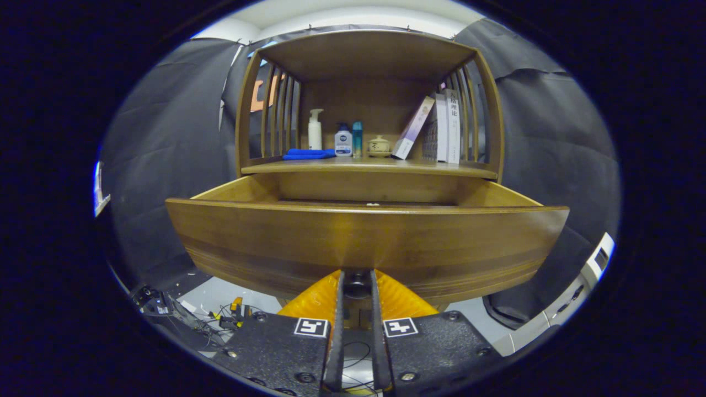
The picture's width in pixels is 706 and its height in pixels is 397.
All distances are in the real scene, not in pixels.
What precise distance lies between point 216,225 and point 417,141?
0.641 meters

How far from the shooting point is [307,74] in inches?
17.54

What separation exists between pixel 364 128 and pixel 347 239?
575 millimetres

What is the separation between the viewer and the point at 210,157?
82.6 cm

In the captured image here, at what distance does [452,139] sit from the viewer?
425 mm

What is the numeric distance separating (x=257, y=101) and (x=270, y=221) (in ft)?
3.287

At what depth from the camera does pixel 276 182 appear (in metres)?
0.410

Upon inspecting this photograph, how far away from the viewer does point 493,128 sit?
256 mm

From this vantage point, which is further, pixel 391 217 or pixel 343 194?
pixel 343 194

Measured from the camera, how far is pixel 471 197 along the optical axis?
332 millimetres

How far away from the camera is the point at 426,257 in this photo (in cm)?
13.0

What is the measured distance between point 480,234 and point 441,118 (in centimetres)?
44.5

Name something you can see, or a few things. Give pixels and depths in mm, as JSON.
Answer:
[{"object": "small lidded ceramic jar", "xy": [379, 145], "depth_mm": 544}, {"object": "countertop", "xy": [369, 166], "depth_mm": 298}, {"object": "folded blue cloth", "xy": [309, 154], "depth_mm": 500}, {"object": "dark round knob", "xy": [357, 282], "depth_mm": 118}, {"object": "drawer", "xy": [364, 242], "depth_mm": 128}, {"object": "white pump bottle", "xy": [315, 130], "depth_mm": 534}]

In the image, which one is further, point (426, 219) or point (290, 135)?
point (290, 135)

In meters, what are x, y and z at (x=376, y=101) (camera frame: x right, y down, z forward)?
(0.069, -0.418, 0.552)

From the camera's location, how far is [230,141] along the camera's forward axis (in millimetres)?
806

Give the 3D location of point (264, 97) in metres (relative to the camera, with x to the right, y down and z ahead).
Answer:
(-0.256, -0.325, 0.351)

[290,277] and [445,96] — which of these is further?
[445,96]
